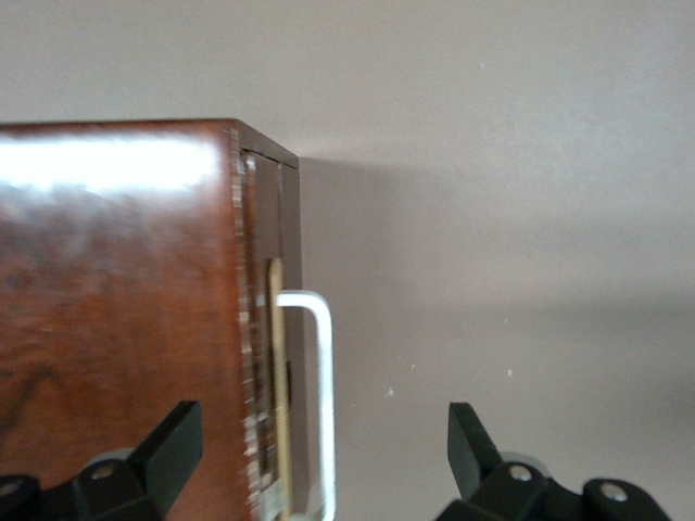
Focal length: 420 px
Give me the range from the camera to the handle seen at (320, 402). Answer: 26.0 centimetres.
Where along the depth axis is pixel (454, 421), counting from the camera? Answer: 13.9 centimetres.
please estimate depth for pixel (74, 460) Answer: 20.9 centimetres.
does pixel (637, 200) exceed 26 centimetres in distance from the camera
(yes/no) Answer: Yes.
